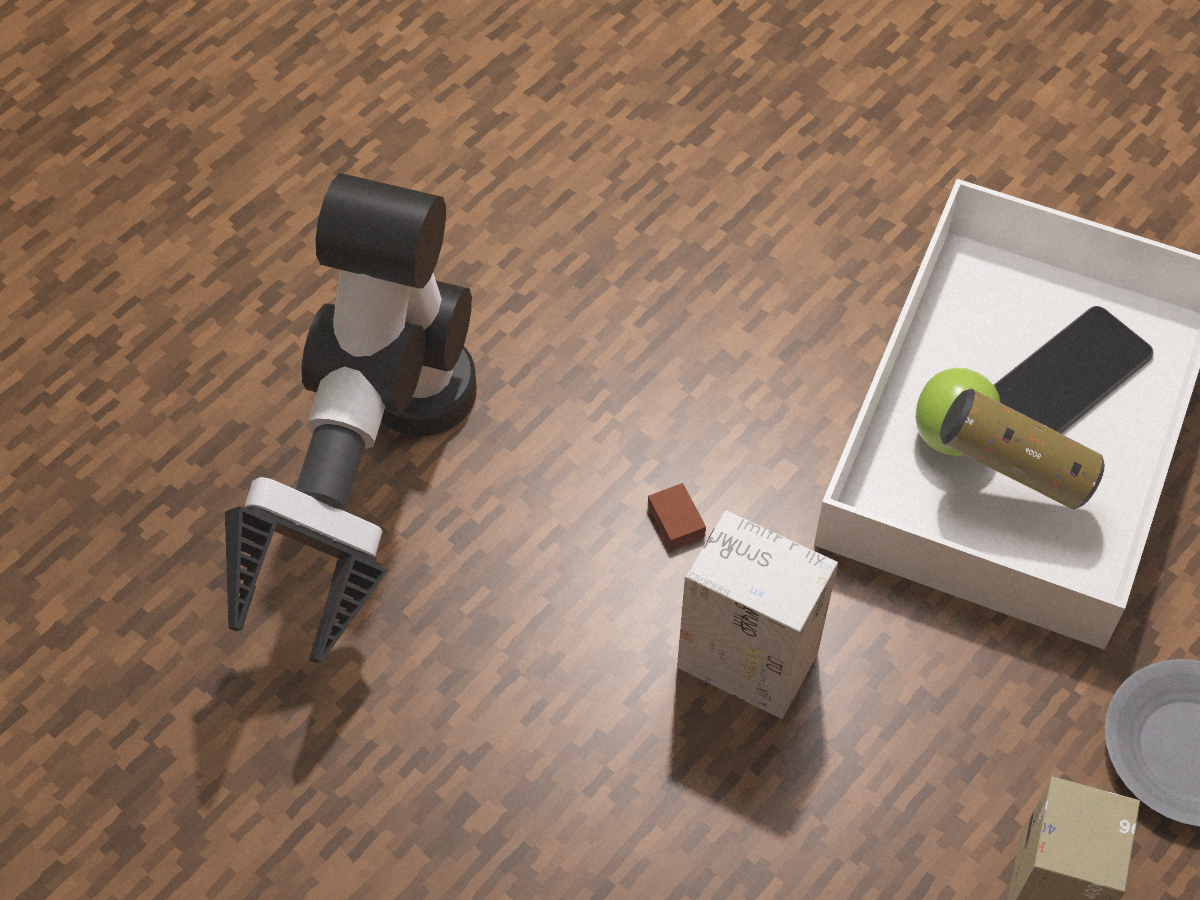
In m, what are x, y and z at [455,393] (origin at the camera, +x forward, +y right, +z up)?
(1.749, -0.129, 0.050)

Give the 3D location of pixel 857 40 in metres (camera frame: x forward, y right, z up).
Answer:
(2.027, 0.266, 0.423)

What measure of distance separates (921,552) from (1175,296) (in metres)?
0.40

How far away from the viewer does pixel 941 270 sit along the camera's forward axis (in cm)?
186.5

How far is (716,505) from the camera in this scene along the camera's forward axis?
1.73m

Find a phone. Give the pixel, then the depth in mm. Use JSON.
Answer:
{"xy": [1074, 370], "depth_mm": 1795}

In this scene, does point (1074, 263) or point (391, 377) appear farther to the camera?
point (1074, 263)

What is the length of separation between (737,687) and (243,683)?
1.349ft

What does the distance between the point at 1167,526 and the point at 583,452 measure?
0.52 m

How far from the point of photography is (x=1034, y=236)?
1846 millimetres

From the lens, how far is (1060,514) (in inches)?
67.85

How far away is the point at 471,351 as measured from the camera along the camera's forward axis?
1.82 m

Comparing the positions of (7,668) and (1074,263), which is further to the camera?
(1074,263)

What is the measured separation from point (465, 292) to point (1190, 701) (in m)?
0.70

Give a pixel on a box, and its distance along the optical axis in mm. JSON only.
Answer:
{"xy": [1075, 845], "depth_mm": 1429}

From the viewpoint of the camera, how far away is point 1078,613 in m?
1.63

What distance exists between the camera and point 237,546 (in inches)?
59.49

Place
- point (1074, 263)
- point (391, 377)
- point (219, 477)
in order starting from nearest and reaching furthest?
point (391, 377), point (219, 477), point (1074, 263)

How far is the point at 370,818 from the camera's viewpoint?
1.57 metres
